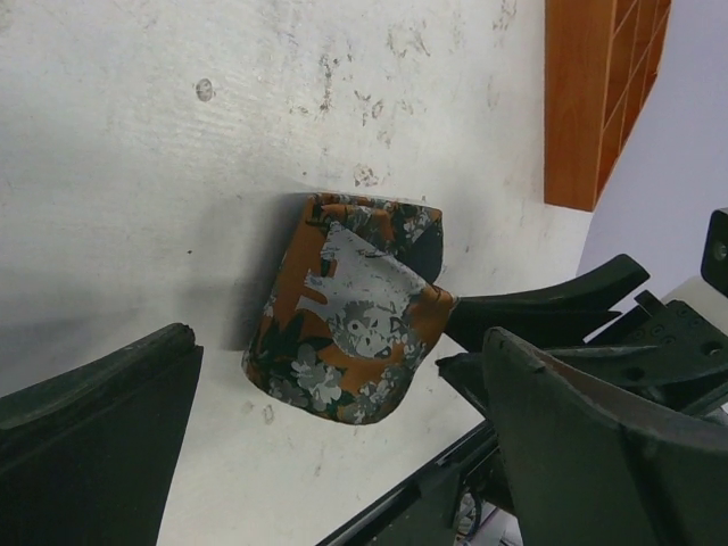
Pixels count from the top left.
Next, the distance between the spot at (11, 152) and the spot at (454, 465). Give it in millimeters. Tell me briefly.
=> It comes to 489 millimeters.
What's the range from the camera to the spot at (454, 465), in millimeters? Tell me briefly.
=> About 510 millimeters.
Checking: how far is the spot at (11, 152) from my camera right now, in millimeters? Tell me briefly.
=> About 119 millimeters from the camera.
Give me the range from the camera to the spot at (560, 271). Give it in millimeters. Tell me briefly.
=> 673 millimeters, roughly.
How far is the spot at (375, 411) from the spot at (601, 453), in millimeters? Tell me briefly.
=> Approximately 130 millimeters.
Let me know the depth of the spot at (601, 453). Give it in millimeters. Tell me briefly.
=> About 76 millimeters from the camera.
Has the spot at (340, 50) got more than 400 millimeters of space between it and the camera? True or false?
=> false
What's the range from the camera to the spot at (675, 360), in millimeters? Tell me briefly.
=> It's 213 millimeters away.
